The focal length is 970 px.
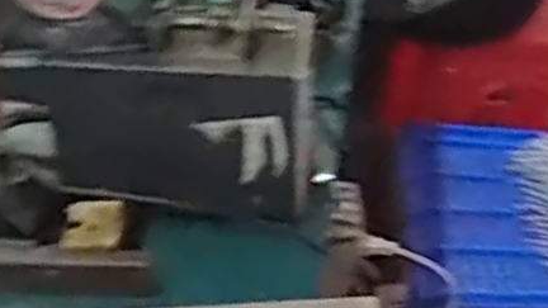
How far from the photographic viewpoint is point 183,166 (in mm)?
751

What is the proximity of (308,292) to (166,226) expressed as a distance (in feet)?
0.41

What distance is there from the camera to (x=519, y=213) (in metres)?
1.29

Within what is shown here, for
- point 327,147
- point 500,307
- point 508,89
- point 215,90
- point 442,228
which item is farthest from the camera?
point 508,89

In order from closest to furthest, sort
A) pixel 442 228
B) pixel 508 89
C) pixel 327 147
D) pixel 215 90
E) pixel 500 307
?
pixel 215 90, pixel 327 147, pixel 500 307, pixel 442 228, pixel 508 89

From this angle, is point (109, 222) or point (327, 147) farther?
point (327, 147)

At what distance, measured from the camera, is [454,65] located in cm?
169.9

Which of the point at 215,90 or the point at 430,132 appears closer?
the point at 215,90

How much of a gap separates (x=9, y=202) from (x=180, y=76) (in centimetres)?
15.0

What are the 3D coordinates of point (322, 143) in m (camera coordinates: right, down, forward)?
(0.042, -0.009, 0.825)

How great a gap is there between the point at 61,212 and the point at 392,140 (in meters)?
0.69

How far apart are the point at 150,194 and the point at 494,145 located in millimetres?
757

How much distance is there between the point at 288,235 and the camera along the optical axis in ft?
2.50

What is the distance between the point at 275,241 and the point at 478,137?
72.3 cm

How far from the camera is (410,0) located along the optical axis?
1566mm

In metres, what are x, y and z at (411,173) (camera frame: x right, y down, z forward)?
(0.193, 0.027, 1.351)

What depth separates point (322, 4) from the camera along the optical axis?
1023 mm

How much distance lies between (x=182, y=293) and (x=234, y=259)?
4.7cm

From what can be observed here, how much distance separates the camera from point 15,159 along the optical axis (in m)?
0.73

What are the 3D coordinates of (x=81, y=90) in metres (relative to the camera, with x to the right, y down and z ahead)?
(-0.137, -0.045, 0.710)

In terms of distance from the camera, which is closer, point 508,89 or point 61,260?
point 61,260

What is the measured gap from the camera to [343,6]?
0.99 meters

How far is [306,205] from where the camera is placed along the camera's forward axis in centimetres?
79.4
